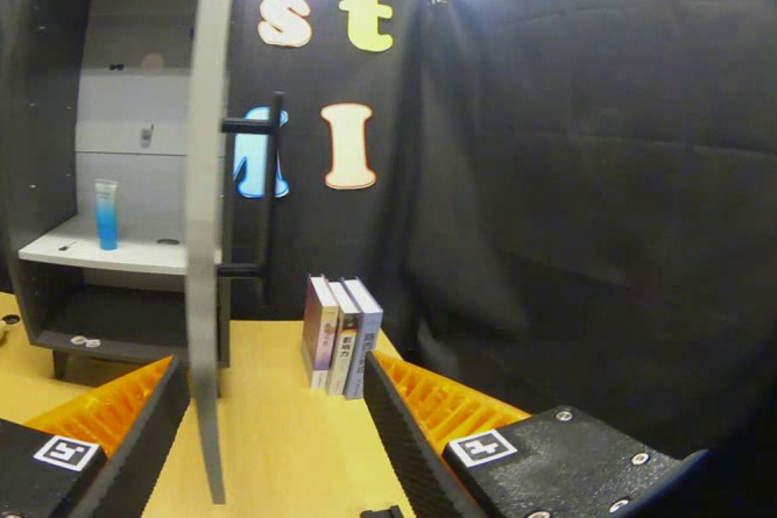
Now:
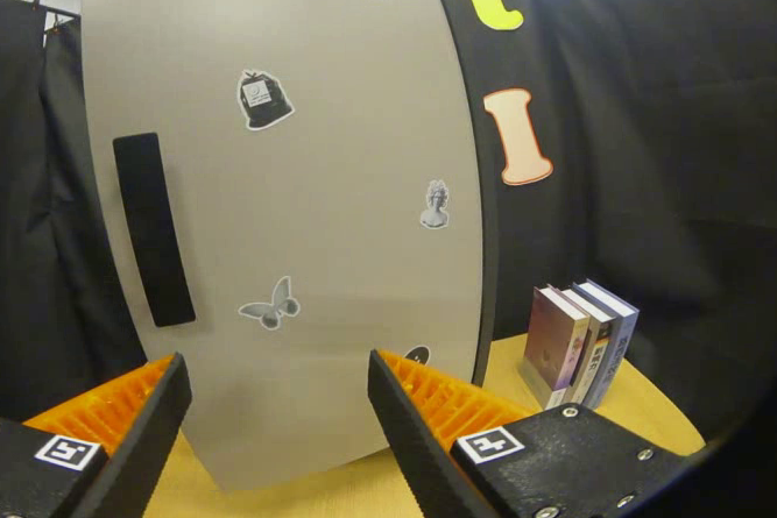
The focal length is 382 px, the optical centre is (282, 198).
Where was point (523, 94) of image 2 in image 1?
[365, 111]
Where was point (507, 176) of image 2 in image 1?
[330, 179]
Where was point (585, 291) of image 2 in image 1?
[347, 286]
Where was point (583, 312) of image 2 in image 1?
[335, 302]
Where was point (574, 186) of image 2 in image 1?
[397, 201]
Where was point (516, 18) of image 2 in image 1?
[385, 41]
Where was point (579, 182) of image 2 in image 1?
[403, 198]
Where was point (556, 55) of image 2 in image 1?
[414, 81]
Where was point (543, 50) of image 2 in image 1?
[402, 75]
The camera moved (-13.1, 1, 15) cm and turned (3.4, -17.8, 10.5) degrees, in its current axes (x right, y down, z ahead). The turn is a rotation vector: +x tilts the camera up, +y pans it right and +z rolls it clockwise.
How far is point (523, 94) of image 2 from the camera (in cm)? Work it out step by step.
Same point in image 1: (365, 111)
Lens distortion: too large to triangulate
Depth: about 86.5 cm
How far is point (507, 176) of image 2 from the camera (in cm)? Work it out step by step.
Same point in image 1: (330, 179)
Lens distortion: too large to triangulate
Depth: about 88.2 cm
